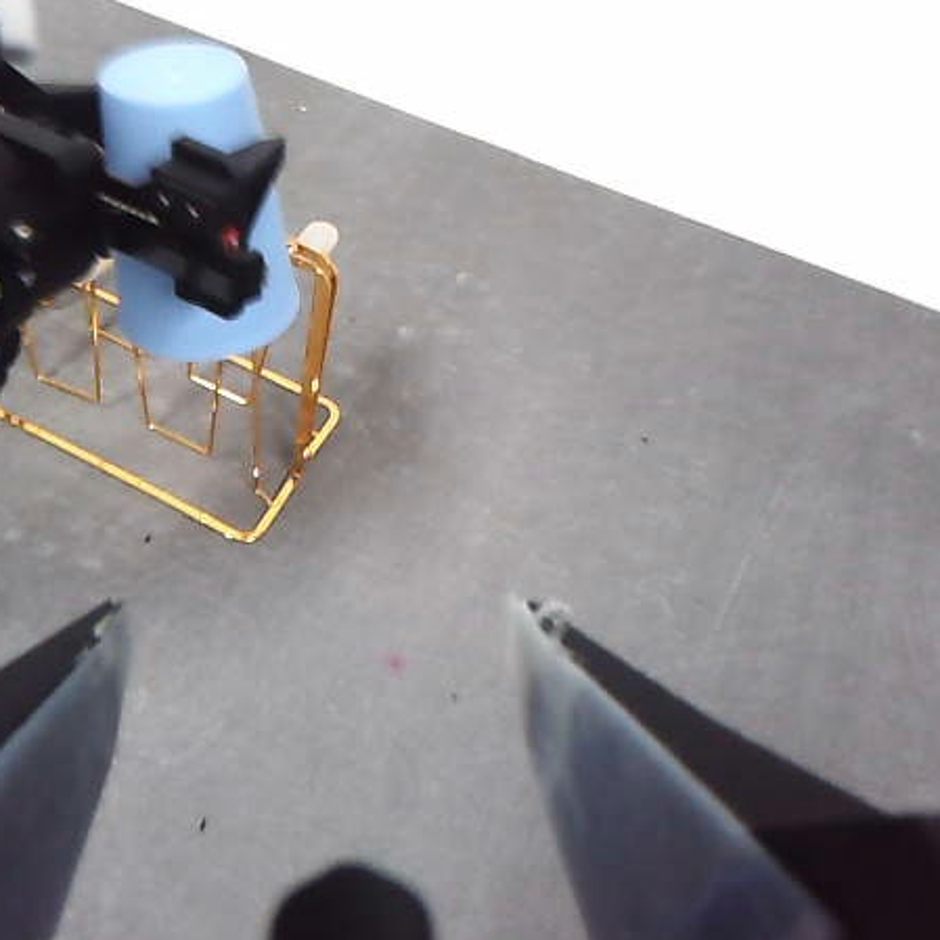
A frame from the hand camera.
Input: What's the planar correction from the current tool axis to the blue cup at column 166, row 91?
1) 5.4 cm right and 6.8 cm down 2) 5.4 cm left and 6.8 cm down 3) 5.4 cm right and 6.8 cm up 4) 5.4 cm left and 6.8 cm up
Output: 4
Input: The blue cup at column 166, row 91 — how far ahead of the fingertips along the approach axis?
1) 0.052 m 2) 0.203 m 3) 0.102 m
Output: 2
